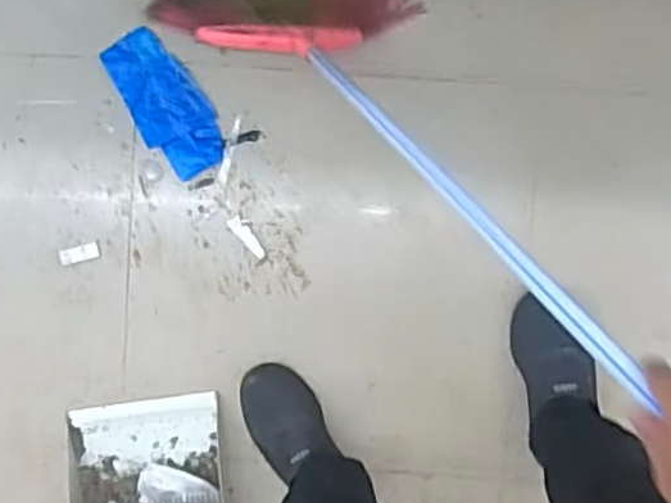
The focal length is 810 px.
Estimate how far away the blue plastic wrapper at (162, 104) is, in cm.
112.7
